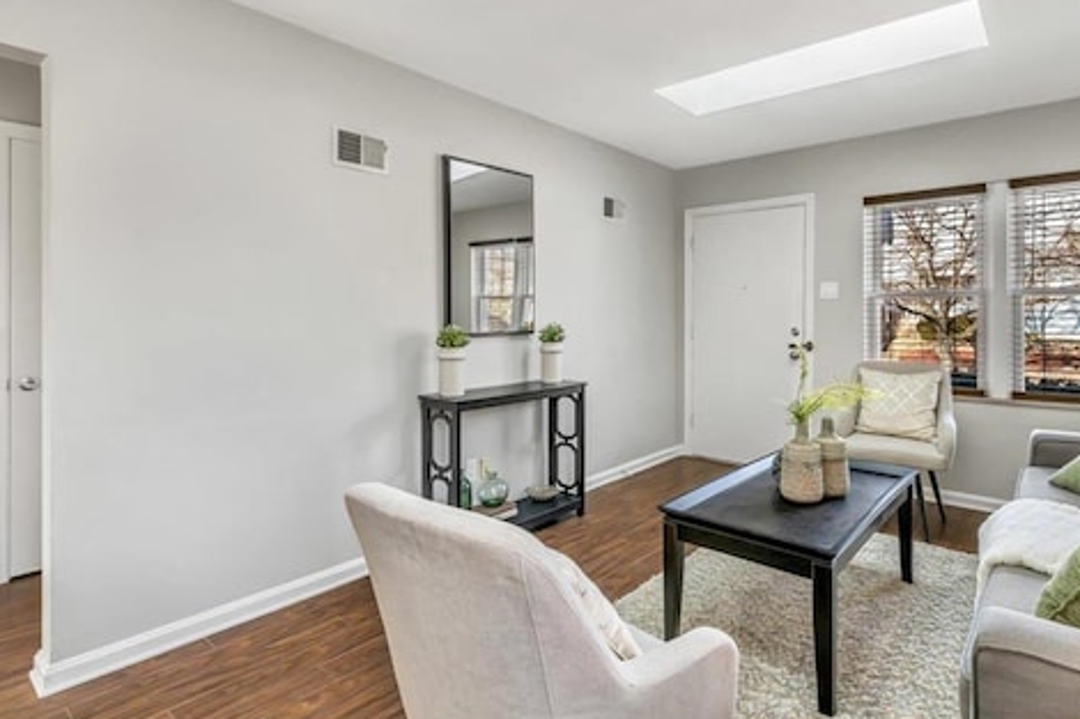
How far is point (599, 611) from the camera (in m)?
1.121
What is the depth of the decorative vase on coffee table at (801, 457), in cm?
222.1
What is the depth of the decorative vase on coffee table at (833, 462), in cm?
229.7
